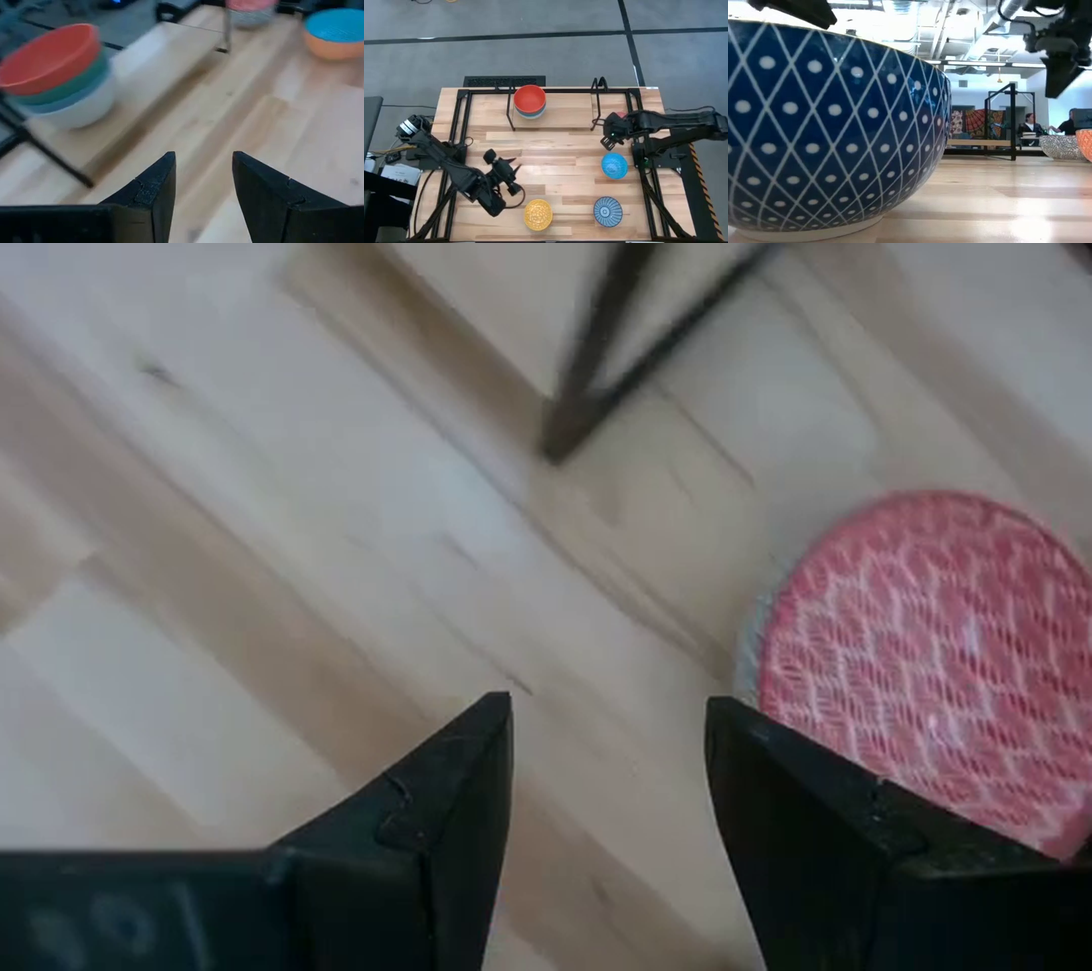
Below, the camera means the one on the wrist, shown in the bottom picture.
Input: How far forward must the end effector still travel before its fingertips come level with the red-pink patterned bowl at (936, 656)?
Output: 0.092m.
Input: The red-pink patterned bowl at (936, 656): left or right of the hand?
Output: Right.
